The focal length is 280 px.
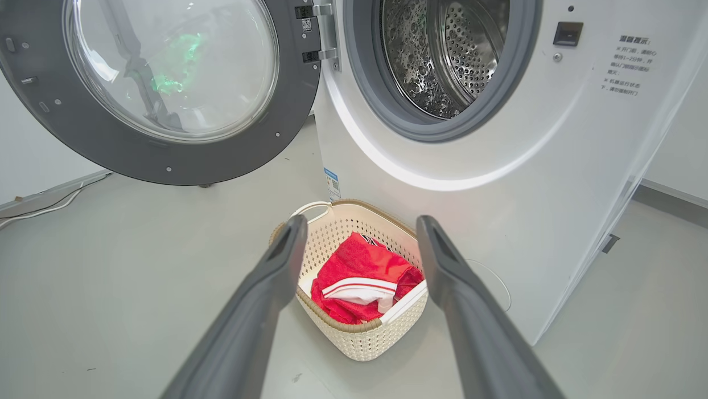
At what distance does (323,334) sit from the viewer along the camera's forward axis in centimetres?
48.2

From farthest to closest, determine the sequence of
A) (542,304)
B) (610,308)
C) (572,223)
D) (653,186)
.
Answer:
(653,186) → (610,308) → (542,304) → (572,223)

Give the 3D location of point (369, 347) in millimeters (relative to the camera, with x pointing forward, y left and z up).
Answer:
(375, -20, -205)

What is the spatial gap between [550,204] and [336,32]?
1.403 ft

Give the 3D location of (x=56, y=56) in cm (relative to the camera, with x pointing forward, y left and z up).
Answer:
(34.1, 37.3, 17.9)

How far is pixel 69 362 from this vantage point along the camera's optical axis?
449 millimetres

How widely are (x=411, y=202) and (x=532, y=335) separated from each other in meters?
0.281

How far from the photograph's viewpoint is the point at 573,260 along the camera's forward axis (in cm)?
33.1

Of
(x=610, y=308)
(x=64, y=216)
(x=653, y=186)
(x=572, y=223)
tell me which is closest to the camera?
(x=572, y=223)

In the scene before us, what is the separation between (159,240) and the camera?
737mm

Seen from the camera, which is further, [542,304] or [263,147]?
[263,147]

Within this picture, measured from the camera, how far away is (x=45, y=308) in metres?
0.553

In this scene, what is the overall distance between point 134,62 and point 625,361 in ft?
2.797

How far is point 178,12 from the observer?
387 mm

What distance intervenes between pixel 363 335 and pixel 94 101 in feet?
1.562

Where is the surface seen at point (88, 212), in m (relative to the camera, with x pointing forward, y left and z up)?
(0.873, 0.858, -0.041)

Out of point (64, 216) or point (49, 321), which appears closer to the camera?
point (49, 321)

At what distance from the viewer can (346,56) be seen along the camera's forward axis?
501 mm

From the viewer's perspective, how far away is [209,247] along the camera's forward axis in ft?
2.318

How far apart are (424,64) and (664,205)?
0.806 metres

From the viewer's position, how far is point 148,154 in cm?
42.6

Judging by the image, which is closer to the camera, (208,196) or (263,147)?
(263,147)

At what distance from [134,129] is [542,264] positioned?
1.962ft
